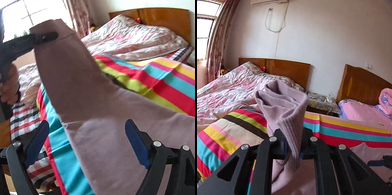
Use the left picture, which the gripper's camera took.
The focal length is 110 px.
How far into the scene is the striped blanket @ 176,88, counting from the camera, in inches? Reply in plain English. The estimated depth of the striped blanket @ 176,88 from the camera is 11.5 inches.
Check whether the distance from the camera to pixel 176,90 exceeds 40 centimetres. No
